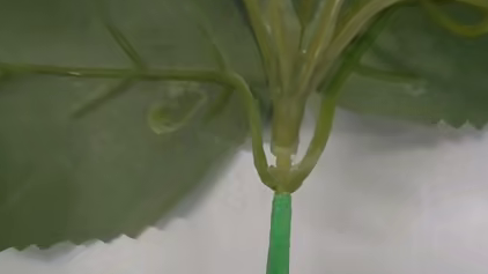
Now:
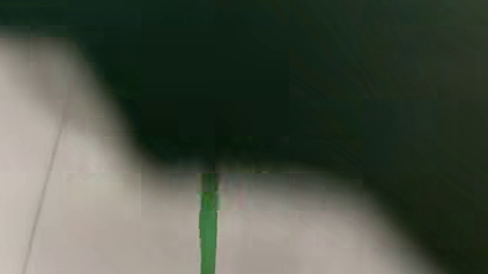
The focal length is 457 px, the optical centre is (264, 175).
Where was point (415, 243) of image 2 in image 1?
out of view
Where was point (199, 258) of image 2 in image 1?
out of view
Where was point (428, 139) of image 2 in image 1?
out of view
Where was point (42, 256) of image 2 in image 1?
out of view
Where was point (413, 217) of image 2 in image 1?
out of view
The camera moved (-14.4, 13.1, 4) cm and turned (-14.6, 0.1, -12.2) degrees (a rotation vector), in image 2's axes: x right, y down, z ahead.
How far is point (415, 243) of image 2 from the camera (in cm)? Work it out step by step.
In image 1: out of view, so can't triangulate
Estimated depth ≈ 15.4 cm
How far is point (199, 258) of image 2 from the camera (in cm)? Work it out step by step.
In image 1: out of view, so can't triangulate
Estimated depth ≈ 17.3 cm
